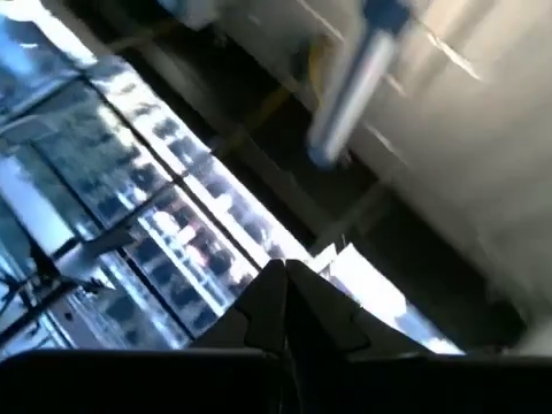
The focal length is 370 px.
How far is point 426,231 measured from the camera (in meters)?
3.658

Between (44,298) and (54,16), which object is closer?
(44,298)

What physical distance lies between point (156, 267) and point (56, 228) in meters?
1.295

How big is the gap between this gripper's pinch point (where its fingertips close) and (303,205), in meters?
3.446

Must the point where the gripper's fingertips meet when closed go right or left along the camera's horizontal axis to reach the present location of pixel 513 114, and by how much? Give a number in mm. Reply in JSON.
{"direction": "right", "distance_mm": 1437}

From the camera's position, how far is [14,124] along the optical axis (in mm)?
3100

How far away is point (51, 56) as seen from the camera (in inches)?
141.35

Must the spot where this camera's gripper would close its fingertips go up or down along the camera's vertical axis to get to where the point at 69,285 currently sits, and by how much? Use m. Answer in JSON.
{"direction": "down", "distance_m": 0.414}

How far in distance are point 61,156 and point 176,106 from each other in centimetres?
121.7

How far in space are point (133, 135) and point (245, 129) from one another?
110.7 cm

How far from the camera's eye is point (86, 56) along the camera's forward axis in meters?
3.641

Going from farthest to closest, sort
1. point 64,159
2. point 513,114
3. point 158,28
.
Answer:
1. point 158,28
2. point 64,159
3. point 513,114

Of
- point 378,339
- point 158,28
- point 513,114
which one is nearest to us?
point 378,339

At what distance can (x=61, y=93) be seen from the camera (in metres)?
3.562

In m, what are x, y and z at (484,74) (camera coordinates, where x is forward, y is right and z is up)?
(2.308, 1.237, 0.791)

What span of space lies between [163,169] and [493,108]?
2.707m

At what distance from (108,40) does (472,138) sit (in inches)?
136.62

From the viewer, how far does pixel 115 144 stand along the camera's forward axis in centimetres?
353.1

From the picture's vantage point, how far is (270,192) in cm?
364.1

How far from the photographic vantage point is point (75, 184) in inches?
133.82

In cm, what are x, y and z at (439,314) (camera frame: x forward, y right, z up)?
(349.6, 148.7, -98.3)

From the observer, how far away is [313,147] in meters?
2.946

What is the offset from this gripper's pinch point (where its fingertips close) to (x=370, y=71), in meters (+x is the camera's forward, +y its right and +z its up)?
(1.703, 0.446, 0.664)

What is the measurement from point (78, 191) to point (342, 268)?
262.0cm

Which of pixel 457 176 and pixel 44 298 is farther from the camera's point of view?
pixel 457 176

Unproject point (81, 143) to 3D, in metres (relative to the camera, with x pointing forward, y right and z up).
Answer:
(3.481, -1.901, 0.623)

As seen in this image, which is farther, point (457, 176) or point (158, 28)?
point (158, 28)
